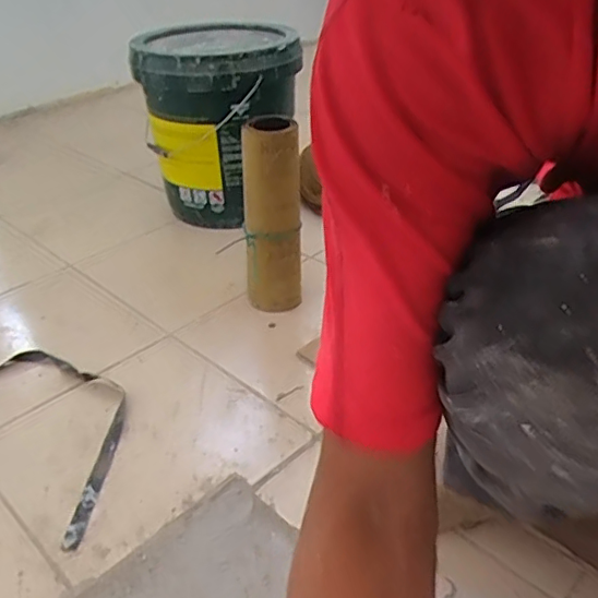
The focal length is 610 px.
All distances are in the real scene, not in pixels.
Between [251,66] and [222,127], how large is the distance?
11.7cm

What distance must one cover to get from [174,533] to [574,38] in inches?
22.66

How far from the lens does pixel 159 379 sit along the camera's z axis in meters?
0.836

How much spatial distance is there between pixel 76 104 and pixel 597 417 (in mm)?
1880

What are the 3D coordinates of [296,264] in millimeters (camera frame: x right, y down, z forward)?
(-4, -52, 919)

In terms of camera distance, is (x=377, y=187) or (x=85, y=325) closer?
(x=377, y=187)

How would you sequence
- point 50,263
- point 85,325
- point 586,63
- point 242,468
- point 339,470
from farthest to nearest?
1. point 50,263
2. point 85,325
3. point 242,468
4. point 339,470
5. point 586,63

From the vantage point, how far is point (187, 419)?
0.763 meters

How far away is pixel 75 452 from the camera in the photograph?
73.8 centimetres

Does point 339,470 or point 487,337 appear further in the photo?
point 339,470

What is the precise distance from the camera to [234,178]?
1132mm

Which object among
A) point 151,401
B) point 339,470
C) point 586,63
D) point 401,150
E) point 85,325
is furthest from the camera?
point 85,325

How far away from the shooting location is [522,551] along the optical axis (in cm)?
59.5

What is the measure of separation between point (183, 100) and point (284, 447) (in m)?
0.591

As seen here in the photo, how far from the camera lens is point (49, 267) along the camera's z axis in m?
1.096

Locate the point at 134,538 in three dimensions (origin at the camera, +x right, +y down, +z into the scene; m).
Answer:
(-0.166, 0.242, 0.622)

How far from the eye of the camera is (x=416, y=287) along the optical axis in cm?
26.8

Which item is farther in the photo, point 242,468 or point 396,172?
point 242,468

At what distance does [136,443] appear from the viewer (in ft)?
2.389

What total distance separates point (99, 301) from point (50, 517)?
1.446ft

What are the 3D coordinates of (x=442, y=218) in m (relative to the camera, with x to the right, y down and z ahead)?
(0.062, -0.034, 0.262)

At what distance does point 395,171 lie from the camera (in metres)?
0.258

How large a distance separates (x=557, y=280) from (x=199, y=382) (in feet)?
2.182
